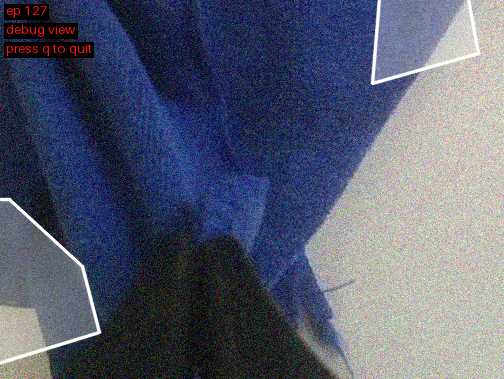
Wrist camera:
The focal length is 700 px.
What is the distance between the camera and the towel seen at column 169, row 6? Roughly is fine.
20 centimetres
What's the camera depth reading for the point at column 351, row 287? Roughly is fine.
23 centimetres
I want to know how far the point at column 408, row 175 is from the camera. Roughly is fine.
23 centimetres
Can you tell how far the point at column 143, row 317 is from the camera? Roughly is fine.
9 centimetres
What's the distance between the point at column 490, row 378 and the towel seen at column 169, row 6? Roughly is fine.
15 centimetres
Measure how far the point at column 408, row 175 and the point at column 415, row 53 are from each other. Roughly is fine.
4 centimetres
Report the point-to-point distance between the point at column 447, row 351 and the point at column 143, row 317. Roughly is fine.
16 centimetres
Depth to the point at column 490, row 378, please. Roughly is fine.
23 centimetres
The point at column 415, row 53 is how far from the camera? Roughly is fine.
23 centimetres
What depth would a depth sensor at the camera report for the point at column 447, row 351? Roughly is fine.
23 centimetres
